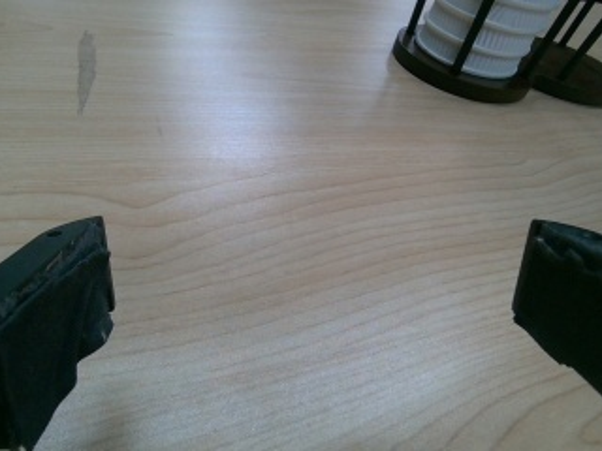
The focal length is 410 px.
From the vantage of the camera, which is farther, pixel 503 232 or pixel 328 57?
pixel 328 57

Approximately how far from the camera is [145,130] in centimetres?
18.9

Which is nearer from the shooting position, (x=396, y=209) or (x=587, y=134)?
(x=396, y=209)

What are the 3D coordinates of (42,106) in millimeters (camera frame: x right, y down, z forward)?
(-123, -57, 184)

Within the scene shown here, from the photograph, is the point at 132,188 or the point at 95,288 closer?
the point at 95,288

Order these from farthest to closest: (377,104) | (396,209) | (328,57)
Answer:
(328,57) → (377,104) → (396,209)

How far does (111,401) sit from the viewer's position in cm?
10.6

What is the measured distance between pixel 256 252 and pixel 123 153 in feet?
0.254

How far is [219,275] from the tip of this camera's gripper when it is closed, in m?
0.046

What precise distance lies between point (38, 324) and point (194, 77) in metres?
0.201

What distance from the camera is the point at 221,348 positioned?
125mm

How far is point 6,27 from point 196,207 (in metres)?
0.182

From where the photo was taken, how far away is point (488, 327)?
0.156 meters

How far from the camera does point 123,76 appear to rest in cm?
21.8

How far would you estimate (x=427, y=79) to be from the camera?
298 millimetres

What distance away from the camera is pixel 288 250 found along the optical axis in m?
0.159

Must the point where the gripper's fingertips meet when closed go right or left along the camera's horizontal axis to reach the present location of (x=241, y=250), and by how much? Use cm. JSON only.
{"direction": "left", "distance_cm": 2.4}

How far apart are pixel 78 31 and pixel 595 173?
32.8 cm

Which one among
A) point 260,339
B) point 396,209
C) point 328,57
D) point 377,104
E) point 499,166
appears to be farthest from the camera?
point 328,57

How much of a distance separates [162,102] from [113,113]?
2.7 centimetres

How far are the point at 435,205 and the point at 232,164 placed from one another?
0.324 feet

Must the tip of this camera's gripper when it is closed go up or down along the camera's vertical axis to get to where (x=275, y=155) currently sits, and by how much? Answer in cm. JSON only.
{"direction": "up", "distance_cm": 3.6}

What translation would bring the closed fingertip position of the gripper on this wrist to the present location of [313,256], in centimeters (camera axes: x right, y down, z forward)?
(0.3, 1.0, 4.8)

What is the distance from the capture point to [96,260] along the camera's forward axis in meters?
0.078

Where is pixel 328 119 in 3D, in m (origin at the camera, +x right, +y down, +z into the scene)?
(0.015, -0.060, 0.234)

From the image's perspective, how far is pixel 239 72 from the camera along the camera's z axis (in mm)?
249

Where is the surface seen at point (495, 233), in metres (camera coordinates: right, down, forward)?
(0.090, 0.004, 0.196)
